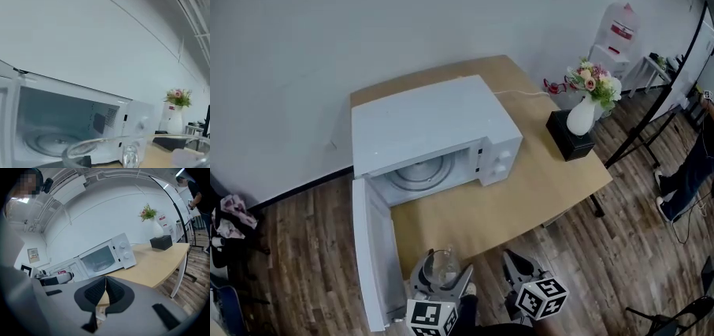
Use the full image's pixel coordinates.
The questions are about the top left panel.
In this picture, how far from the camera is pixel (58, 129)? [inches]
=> Somewhere near 20.3in.
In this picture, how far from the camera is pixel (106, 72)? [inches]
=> Somewhere near 50.4in.
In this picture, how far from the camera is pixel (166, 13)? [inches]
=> Somewhere near 76.1in.
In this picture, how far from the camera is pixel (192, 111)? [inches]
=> Somewhere near 98.7in.
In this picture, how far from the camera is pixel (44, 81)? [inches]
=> Somewhere near 10.8in.
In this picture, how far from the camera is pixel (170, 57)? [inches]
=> Somewhere near 76.3in.
